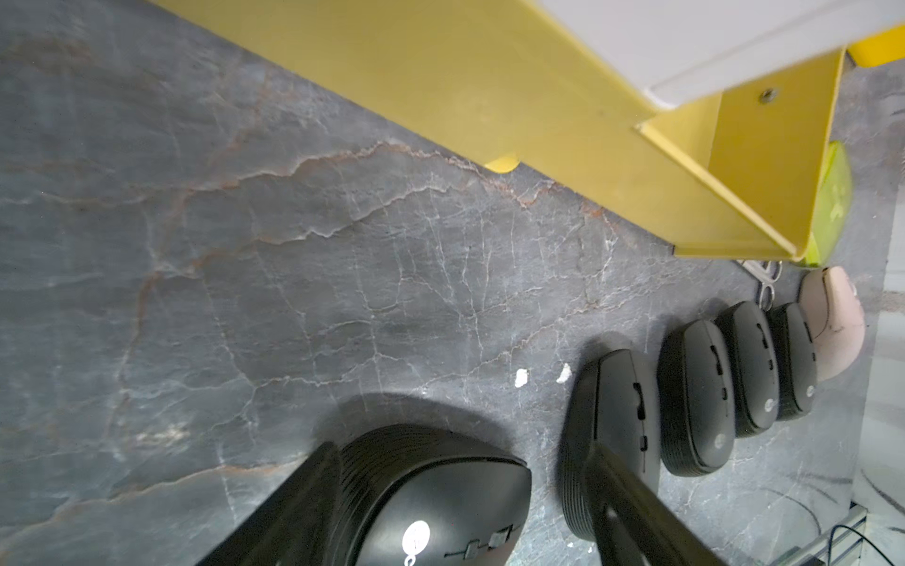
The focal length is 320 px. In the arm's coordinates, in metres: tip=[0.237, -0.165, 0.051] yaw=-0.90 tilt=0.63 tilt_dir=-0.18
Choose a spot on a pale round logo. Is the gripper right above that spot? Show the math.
Pale round logo: pixel (416, 539)
Going straight down, the gripper lands at: (412, 403)
Offset right in the picture: about -0.011 m
Offset up in the picture: about -0.027 m
Picture right, in the arm's axes = (cos(yaw), sin(yaw)) = (cos(-0.90), sin(-0.90)) = (0.622, -0.783)
Picture up, in the arm's axes = (-sin(yaw), cos(yaw)) = (0.783, 0.622)
Move = offset right * picture right + offset up * picture up = -0.011 * (0.622, -0.783) + (-0.027) * (0.783, 0.622) = (-0.028, -0.008) m
Goal = tip + move = (0.237, -0.165) + (-0.028, -0.008) = (0.209, -0.173) m
Distance to move = sqrt((-0.028)^2 + (-0.008)^2) = 0.029 m
Lined up (within 0.02 m)? 0.029 >= 0.02, so no
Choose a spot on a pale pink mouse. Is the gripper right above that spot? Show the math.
Pale pink mouse: pixel (833, 324)
Going straight down, the gripper lands at: (412, 403)
Offset right in the picture: about 0.386 m
Offset up in the picture: about -0.001 m
Picture right, in the arm's axes = (cos(yaw), sin(yaw)) = (cos(-0.90), sin(-0.90)) = (0.622, -0.783)
Picture up, in the arm's axes = (-sin(yaw), cos(yaw)) = (0.783, 0.622)
Move = offset right * picture right + offset up * picture up = 0.386 * (0.622, -0.783) + (-0.001) * (0.783, 0.622) = (0.239, -0.303) m
Goal = tip + move = (0.237, -0.165) + (0.239, -0.303) = (0.476, -0.468) m
Distance to move = sqrt(0.239^2 + (-0.303)^2) = 0.386 m
Lined up (within 0.02 m)? 0.386 >= 0.02, so no
